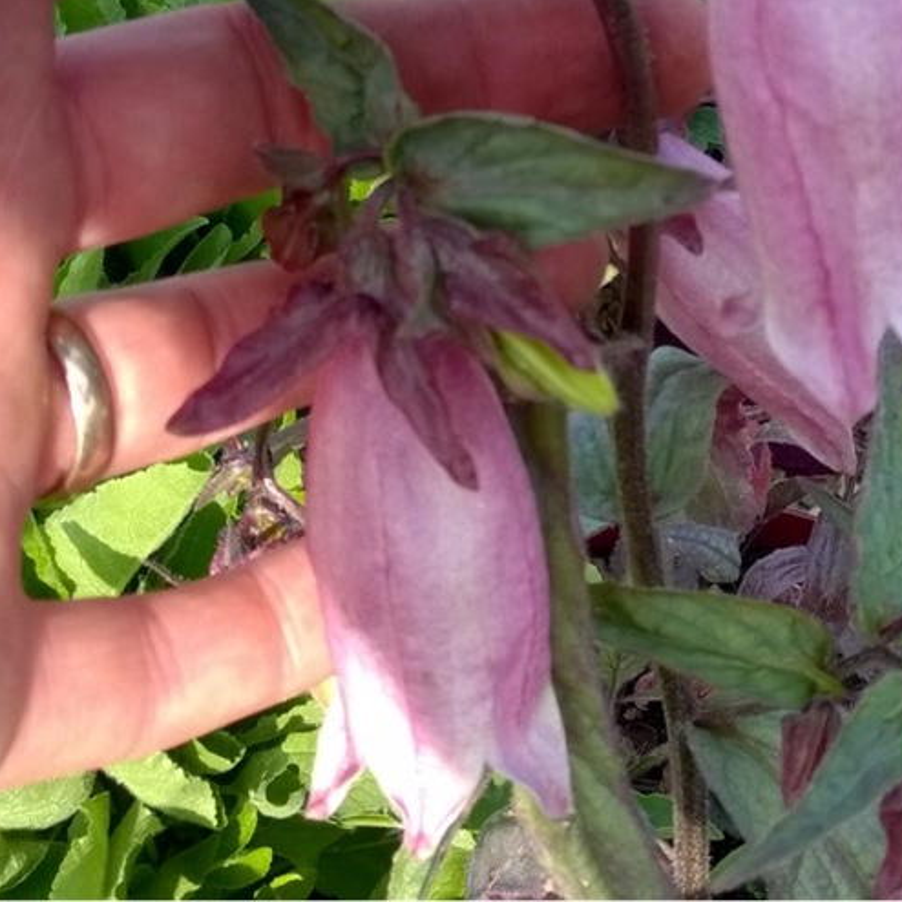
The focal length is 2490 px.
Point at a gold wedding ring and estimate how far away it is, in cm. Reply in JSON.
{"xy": [83, 400], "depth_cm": 32.4}
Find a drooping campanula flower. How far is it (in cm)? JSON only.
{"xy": [862, 59], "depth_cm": 22.0}
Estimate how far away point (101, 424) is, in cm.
32.6
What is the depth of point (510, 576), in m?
0.245
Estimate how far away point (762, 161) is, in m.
0.225
